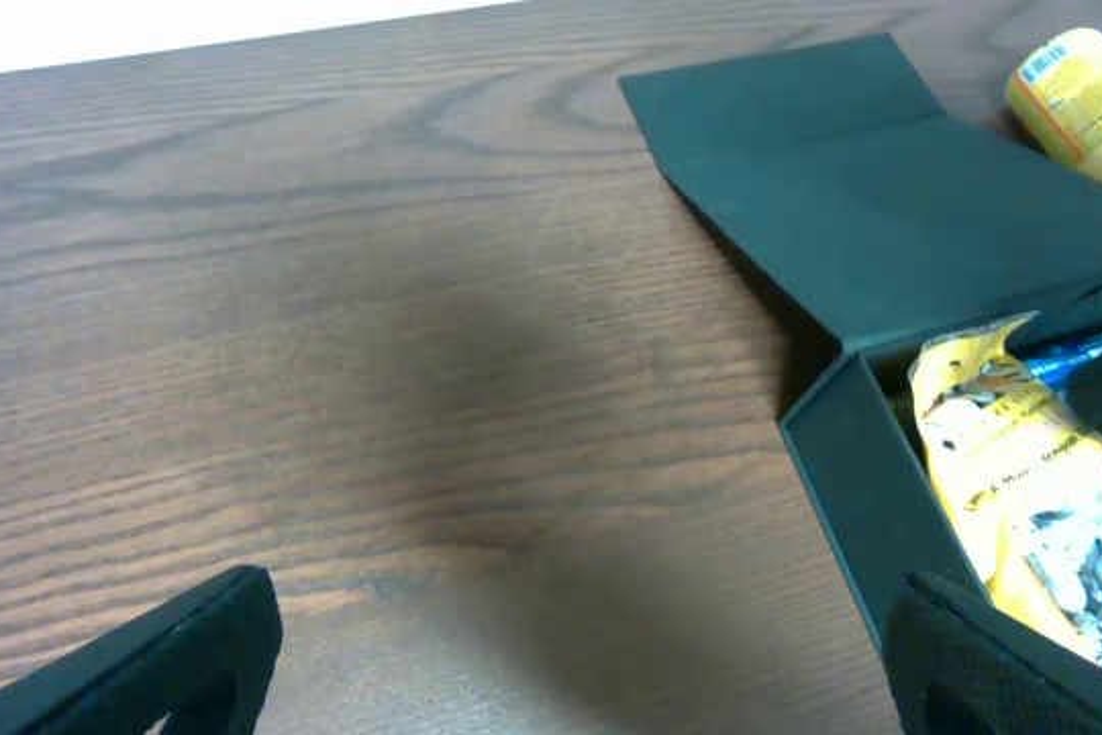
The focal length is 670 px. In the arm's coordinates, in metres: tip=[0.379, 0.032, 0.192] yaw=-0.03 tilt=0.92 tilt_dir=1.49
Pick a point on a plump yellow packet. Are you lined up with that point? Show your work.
Plump yellow packet: at (1094, 564)
Where the gripper would land if it went straight down: (538, 666)
Gap right in the picture ≈ 0.197 m
Gap up in the picture ≈ 0.033 m
Picture right, in the arm's axes = (cos(yaw), sin(yaw)) = (cos(-0.03), sin(-0.03)) = (1.000, -0.030)
Picture up, in the arm's axes = (-sin(yaw), cos(yaw)) = (0.030, 1.000)
Move = gap right · picture right + gap up · picture up = 0.197 · (1.000, -0.030) + 0.033 · (0.030, 1.000) = (0.198, 0.027) m
Target = tip + move = (0.379, 0.032) + (0.198, 0.027) = (0.577, 0.059) m
Distance to move = √(0.198² + 0.027²) = 0.200 m
Lined up (within 0.02 m)? 0.200 ≥ 0.02, so no
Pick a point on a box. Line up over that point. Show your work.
Box: at (913, 225)
Where the gripper would land if it went straight down: (538, 666)
Gap right in the picture ≈ 0.174 m
Gap up in the picture ≈ 0.196 m
Picture right, in the arm's axes = (cos(yaw), sin(yaw)) = (cos(-0.03), sin(-0.03)) = (1.000, -0.030)
Picture up, in the arm's axes = (-sin(yaw), cos(yaw)) = (0.030, 1.000)
Move = gap right · picture right + gap up · picture up = 0.174 · (1.000, -0.030) + 0.196 · (0.030, 1.000) = (0.180, 0.191) m
Target = tip + move = (0.379, 0.032) + (0.180, 0.191) = (0.559, 0.223) m
Distance to move = √(0.180² + 0.191²) = 0.262 m
Lined up already (within 0.02 m)? 0.262 ≥ 0.02, so no
